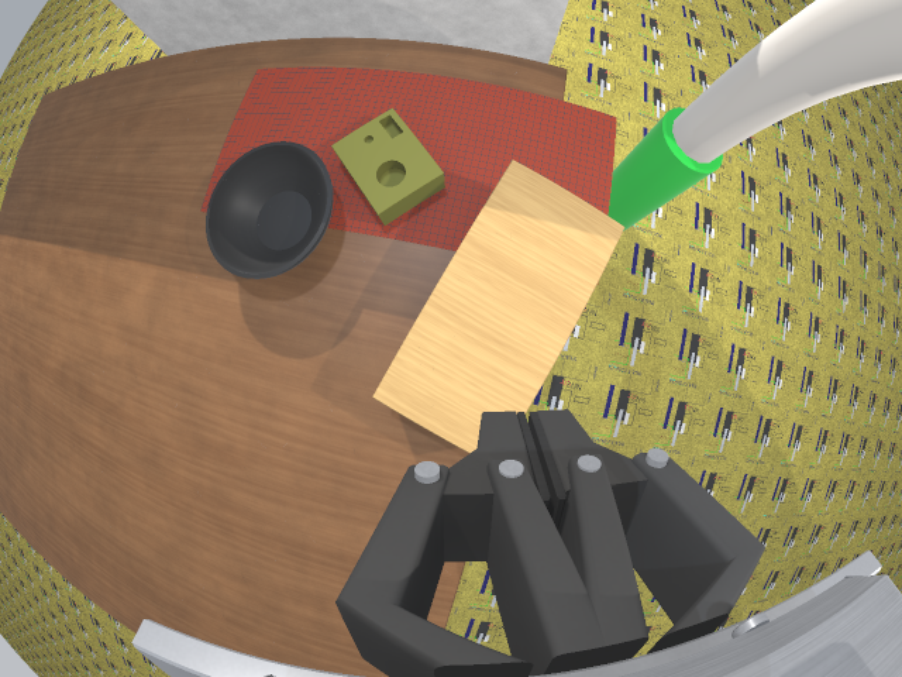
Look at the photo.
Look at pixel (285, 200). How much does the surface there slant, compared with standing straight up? about 90 deg
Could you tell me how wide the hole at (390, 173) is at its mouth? about 3 cm
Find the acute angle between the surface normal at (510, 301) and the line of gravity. about 0 deg
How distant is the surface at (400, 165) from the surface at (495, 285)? about 16 cm
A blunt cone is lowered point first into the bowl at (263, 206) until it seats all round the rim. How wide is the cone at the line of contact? about 13 cm
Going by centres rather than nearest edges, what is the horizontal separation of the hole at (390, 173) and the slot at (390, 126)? about 5 cm
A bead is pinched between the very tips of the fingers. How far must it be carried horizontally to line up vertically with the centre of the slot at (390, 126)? about 25 cm
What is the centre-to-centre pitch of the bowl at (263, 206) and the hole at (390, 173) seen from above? about 12 cm
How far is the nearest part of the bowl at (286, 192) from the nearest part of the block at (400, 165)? about 2 cm
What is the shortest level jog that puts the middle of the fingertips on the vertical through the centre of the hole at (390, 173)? about 20 cm
